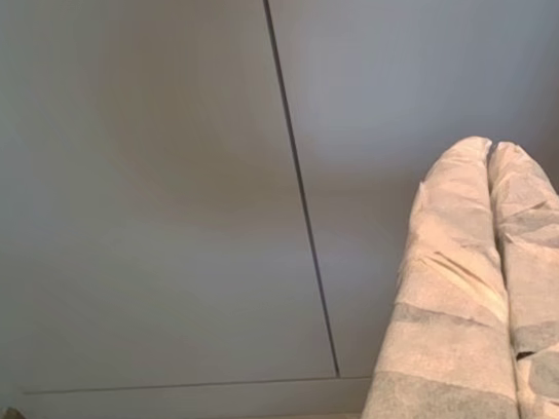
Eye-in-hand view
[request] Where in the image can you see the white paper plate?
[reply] I don't see the white paper plate anywhere in the frame.
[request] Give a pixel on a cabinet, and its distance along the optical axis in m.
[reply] [26, 79], 0.63 meters
